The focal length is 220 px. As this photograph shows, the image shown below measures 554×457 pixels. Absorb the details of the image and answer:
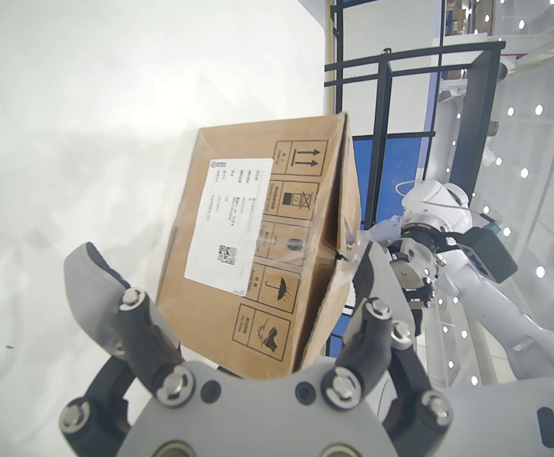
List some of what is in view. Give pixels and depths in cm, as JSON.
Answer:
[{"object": "box", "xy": [254, 237], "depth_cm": 19.5}]

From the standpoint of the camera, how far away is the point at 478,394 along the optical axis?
40.5cm

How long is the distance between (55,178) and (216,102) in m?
0.197

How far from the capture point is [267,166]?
20.3 cm

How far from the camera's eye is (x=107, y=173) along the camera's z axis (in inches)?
6.64

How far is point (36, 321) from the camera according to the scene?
0.130 metres

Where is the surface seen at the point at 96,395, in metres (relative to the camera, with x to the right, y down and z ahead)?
(-0.060, 0.056, 0.063)

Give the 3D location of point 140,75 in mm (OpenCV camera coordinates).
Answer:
(-120, -135, 183)

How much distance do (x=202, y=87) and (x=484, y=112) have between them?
36.46 inches

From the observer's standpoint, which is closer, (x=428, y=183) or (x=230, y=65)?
(x=230, y=65)

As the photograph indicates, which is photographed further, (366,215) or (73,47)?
(366,215)

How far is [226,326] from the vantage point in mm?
190

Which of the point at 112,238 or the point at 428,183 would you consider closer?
the point at 112,238

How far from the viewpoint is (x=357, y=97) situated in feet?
9.026

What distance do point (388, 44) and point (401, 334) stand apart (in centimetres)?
328.5

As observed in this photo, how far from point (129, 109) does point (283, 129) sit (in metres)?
0.135

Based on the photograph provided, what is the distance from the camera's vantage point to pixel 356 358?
0.067 meters

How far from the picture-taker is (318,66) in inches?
23.16
